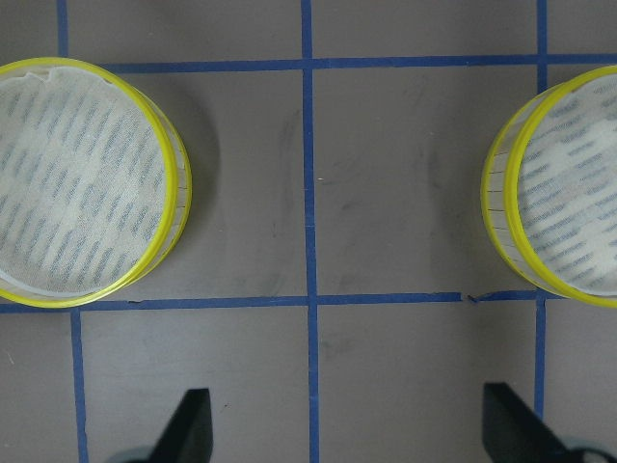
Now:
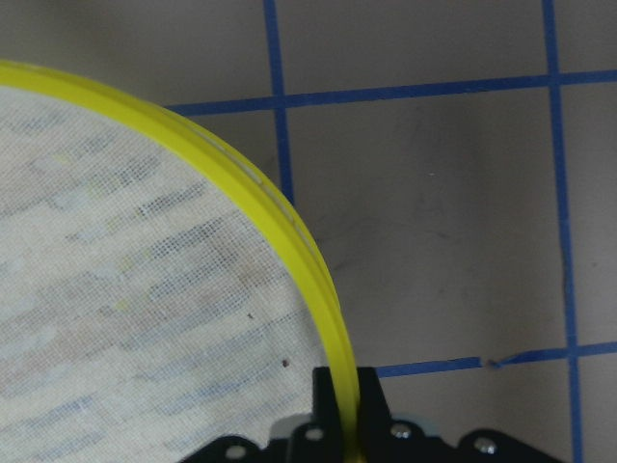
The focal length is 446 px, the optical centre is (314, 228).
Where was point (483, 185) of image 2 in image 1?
[474, 146]
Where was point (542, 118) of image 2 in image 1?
[529, 92]
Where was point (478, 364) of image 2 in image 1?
[459, 298]
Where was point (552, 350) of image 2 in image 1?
[524, 292]
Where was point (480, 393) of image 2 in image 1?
[459, 323]
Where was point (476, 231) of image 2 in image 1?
[465, 185]
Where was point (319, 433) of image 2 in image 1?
on the gripper
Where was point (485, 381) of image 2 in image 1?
[464, 313]
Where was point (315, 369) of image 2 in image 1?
moved
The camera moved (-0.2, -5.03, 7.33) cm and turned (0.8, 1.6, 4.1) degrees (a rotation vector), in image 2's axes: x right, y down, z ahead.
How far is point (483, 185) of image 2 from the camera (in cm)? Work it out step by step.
In image 1: (474, 146)
Lens distortion: small
Corrected for the turn = (474, 146) rotated by (-0.8, -1.6, -4.1) degrees = (454, 143)
Disparity in y = 143 - 185 = -42 px
Pixels from centre = 143 - 228 = -85 px
Depth = (focal length * move down - pixels from centre * move ahead) / disparity = (446 * (-5.03) - (-85) * 7.33) / (-42) = (-2243.38 - (-623.05)) / (-42) = -1620.33 / (-42) = 38.6 cm
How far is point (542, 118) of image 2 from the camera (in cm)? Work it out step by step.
In image 1: (529, 92)
Lens distortion: small
Corrected for the turn = (529, 92) rotated by (-0.8, -1.6, -4.1) degrees = (503, 86)
Disparity in x = 503 - 542 = -39 px
Pixels from centre = 503 - 314 = 189 px
Depth = (focal length * move right - pixels from centre * move ahead) / disparity = (446 * (-0.2) - 189 * 7.33) / (-39) = (-89.2 - 1385.37) / (-39) = -1474.57 / (-39) = 37.8 cm
